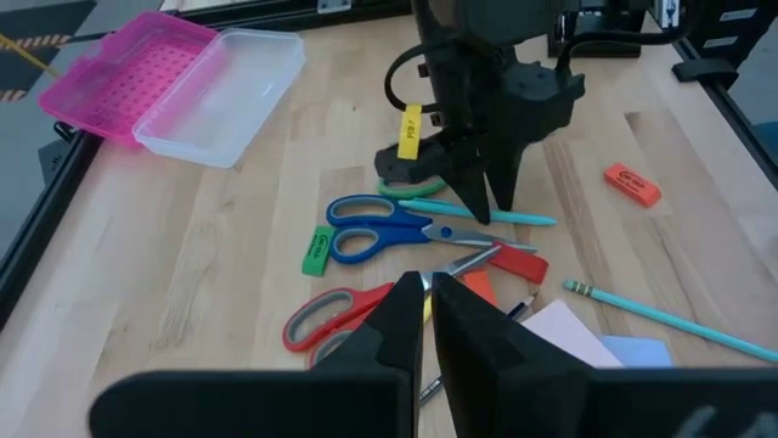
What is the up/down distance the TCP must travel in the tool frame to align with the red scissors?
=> 136 mm down
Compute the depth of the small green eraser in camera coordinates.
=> approximately 360 mm
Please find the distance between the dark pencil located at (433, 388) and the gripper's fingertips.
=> approximately 210 mm
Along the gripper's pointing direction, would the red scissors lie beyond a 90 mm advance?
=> yes
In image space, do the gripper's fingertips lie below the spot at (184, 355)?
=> no
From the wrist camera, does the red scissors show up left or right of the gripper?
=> left
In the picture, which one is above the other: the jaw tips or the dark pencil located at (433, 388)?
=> the jaw tips
